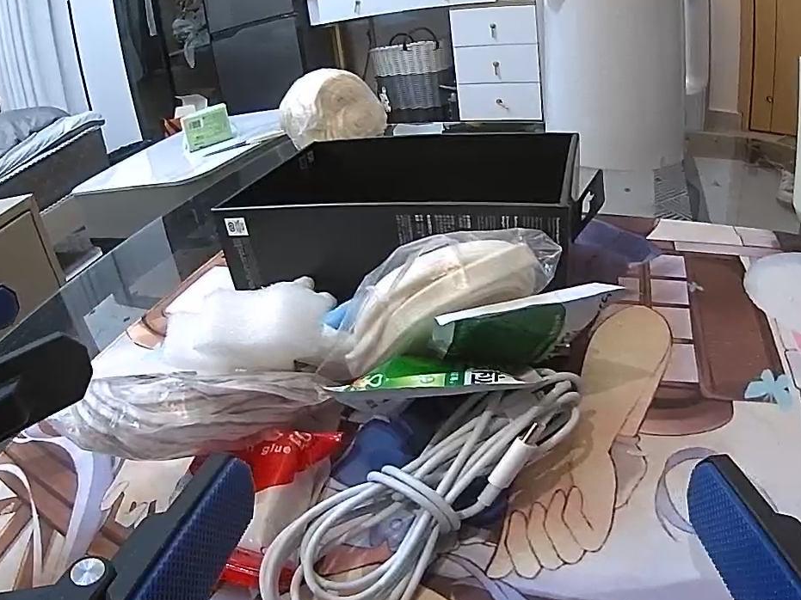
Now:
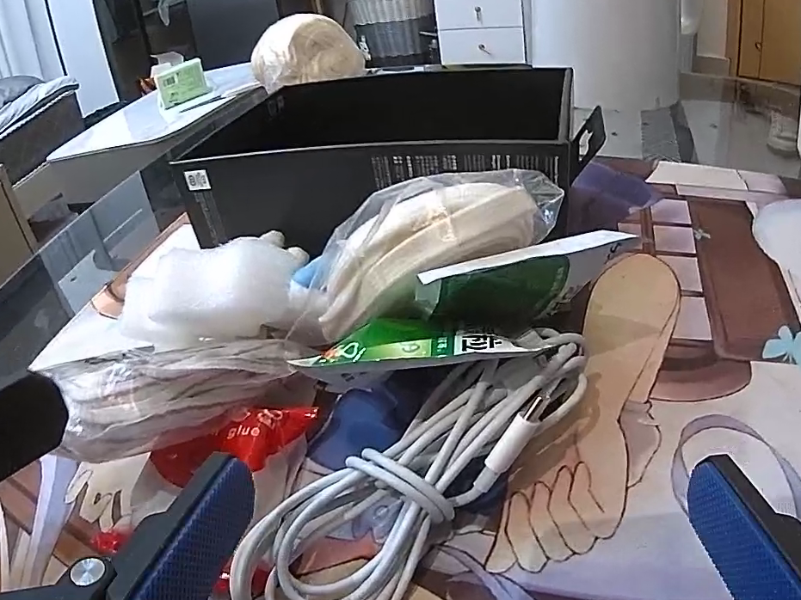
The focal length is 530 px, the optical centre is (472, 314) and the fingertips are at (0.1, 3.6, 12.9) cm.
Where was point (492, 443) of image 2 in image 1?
[494, 464]
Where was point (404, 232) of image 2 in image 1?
[424, 280]
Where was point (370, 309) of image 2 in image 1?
[392, 347]
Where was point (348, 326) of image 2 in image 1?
[373, 362]
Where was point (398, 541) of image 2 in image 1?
[410, 548]
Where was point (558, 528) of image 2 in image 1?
[551, 541]
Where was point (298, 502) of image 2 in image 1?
[321, 511]
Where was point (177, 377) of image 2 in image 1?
[222, 395]
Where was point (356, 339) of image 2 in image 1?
[380, 371]
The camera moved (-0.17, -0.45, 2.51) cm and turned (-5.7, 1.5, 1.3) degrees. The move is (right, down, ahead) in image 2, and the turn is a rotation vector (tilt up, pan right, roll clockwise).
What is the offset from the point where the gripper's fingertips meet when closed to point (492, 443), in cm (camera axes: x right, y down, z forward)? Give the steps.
Match in image 1: (494, 464)
Lens distortion: small
With the camera's turn undone = (494, 464) rotated by (5.7, -1.5, -1.3) degrees = (482, 408)
Shift in y = 408 - 443 = -35 px
Pixels from centre = 408 - 314 = 94 px
Depth = (focal length · move down - pixels from centre · move ahead) / shift = (530 · (-0.45) - 94 · 2.51) / (-35) = (-238.5 - 235.94) / (-35) = -474.44 / (-35) = 13.6 cm
Right of the camera = (x - centre x) · depth / focal length = (492 - 472) · 13.6 / 530 = 0.5 cm
Down from the camera = (y - centre y) · depth / focal length = (443 - 314) · 13.6 / 530 = 3.3 cm
From the fingertips = (right, down, depth) - fingertips = (0.5, 3.3, 13.6) - (0.1, 3.6, 12.9) = (0.4, -0.3, 0.7) cm
Between the fingers? maybe
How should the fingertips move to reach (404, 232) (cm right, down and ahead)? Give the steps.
Match in image 1: (424, 280)
Lens distortion: small
With the camera's turn undone = (424, 280) rotated by (5.7, -1.5, -1.3) degrees = (408, 228)
Shift in x = 408 - 404 = 4 px, too small to triangulate
Estimated depth ≈ 14.7 cm
Right of the camera = (x - centre x) · depth / focal length = (404 - 472) · 14.7 / 530 = -1.9 cm
Down from the camera = (y - centre y) · depth / focal length = (232 - 314) · 14.7 / 530 = -2.3 cm
From the fingertips = (right, down, depth) - fingertips = (-1.9, -2.3, 14.7) - (0.1, 3.6, 12.9) = (-2.0, -5.9, 1.8) cm
Between the fingers? no
